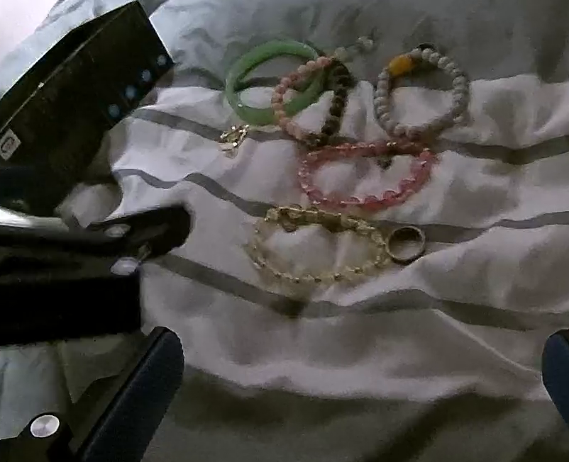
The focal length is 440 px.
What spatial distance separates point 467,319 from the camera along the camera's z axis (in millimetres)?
175

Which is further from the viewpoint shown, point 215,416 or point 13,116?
point 13,116

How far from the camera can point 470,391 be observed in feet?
0.539

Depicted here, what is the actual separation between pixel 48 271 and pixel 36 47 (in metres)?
0.562

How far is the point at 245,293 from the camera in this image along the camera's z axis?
226 mm

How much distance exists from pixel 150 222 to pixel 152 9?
0.390 metres

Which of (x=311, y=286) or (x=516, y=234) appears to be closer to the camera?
(x=516, y=234)

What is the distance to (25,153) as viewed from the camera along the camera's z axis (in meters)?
0.255

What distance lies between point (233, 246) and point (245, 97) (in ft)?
0.398

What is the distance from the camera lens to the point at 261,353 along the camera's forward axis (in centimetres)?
21.1

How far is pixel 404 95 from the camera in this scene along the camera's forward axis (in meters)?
0.256

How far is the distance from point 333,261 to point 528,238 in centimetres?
9.9

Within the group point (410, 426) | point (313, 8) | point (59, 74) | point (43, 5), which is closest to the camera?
point (410, 426)

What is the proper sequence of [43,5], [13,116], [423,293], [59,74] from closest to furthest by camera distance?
1. [423,293]
2. [13,116]
3. [59,74]
4. [43,5]

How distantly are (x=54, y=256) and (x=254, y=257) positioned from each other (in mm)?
128

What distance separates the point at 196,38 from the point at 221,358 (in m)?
0.265

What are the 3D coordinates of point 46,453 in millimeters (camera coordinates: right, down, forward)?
(-45, 40, 64)

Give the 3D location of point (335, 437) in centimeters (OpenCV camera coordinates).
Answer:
(1.9, 9.0, 17.4)

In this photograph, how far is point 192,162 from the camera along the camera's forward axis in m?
0.281

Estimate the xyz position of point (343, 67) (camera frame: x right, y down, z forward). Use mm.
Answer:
(37, -110, 280)

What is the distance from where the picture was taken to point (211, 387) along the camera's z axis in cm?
20.4

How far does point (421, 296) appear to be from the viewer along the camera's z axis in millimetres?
187

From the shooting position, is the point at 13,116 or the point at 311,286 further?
the point at 13,116
